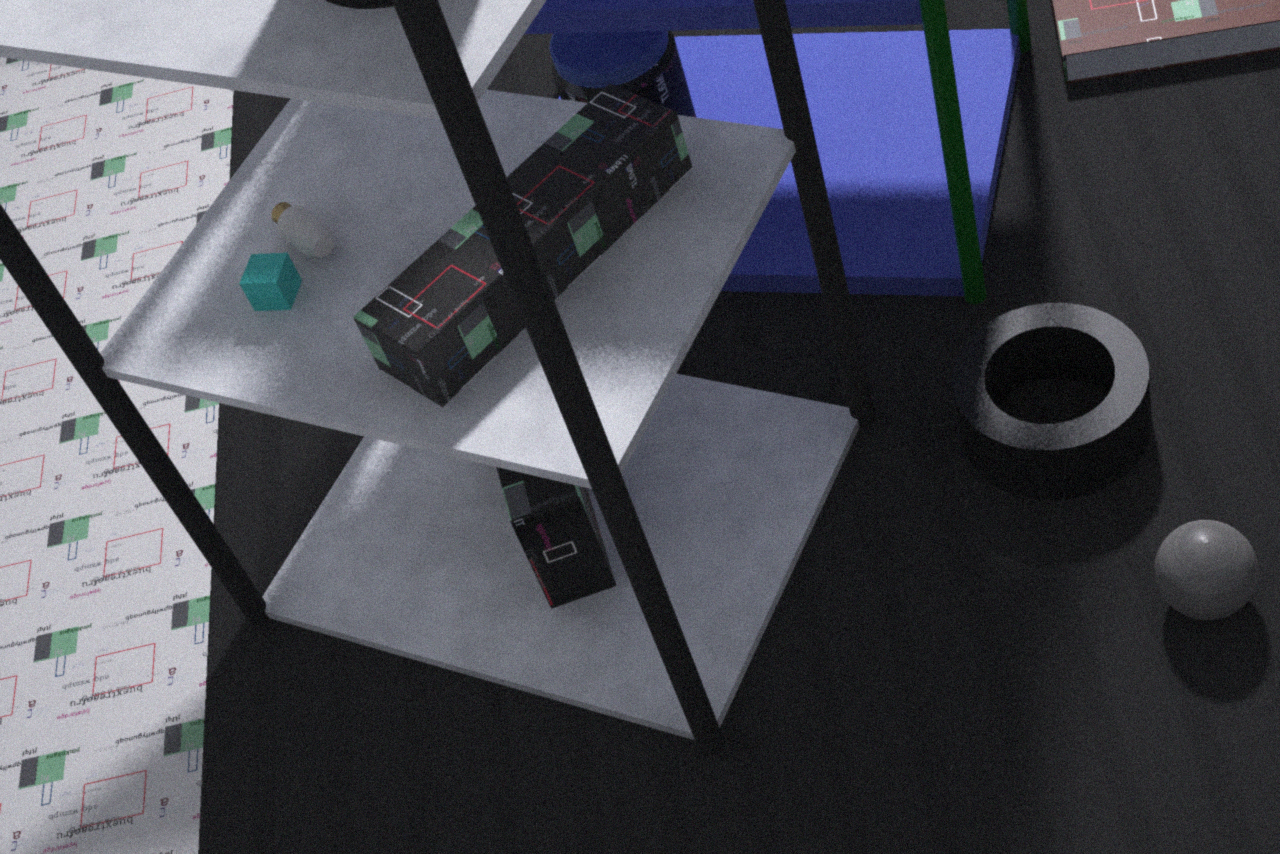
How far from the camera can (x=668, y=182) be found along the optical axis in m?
1.03

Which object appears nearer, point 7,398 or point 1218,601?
point 1218,601

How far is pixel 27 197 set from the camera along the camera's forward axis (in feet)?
9.18

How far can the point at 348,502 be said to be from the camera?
1265 millimetres

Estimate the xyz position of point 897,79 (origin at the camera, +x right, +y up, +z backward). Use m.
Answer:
(0.184, 0.249, -1.388)

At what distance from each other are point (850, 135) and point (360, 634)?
0.49m

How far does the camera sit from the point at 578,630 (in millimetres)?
1157

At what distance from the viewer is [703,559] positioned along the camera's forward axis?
3.836 ft

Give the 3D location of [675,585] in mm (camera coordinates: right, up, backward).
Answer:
(21, -95, -1162)

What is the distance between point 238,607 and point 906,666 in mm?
432

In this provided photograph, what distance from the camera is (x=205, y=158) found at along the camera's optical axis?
2.76 m

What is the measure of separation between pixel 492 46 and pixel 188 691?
1532mm

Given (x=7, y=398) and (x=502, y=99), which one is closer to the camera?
(x=502, y=99)

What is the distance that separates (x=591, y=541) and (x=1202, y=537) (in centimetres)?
34.3

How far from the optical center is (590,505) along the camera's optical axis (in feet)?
3.91

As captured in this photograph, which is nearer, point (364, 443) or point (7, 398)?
point (364, 443)

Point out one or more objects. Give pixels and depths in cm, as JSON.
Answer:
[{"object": "ball", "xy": [1206, 570], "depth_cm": 103.4}]

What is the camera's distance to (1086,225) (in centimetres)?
128.0
